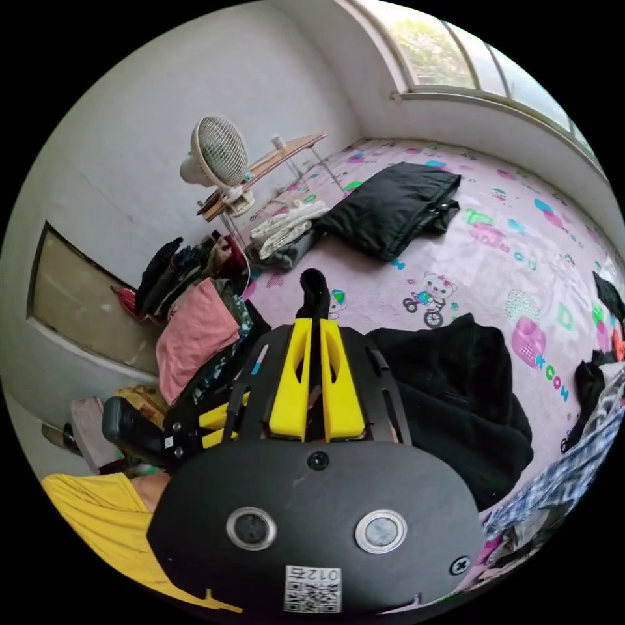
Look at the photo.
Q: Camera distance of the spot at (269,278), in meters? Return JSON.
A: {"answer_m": 0.812}
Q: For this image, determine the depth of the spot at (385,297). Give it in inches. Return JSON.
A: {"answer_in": 20.5}
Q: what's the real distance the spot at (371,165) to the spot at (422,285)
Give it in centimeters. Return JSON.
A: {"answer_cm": 112.1}
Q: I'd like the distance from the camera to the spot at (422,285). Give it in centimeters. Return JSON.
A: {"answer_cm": 48.0}
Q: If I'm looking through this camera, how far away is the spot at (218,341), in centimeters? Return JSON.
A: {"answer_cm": 46.3}
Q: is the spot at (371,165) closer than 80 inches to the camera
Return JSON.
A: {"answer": true}
